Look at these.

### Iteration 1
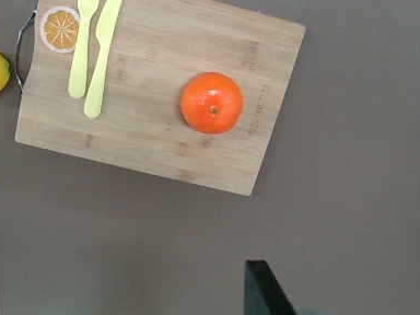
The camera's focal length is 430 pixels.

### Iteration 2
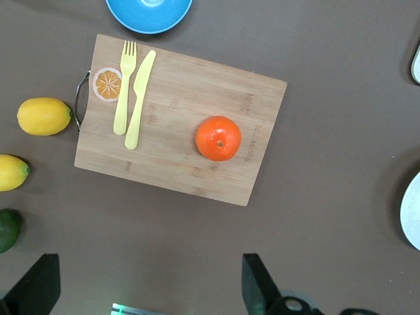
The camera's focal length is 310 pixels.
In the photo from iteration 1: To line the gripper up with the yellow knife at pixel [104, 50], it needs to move 1.8 inches left.
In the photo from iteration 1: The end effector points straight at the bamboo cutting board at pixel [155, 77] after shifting 0.8 inches right and 2.7 inches up.
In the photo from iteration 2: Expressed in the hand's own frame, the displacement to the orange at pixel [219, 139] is 3.3 inches right, 1.5 inches up and 13.1 inches forward.
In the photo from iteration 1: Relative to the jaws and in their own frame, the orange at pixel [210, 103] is 3.2 inches right, 1.6 inches up and 13.1 inches forward.
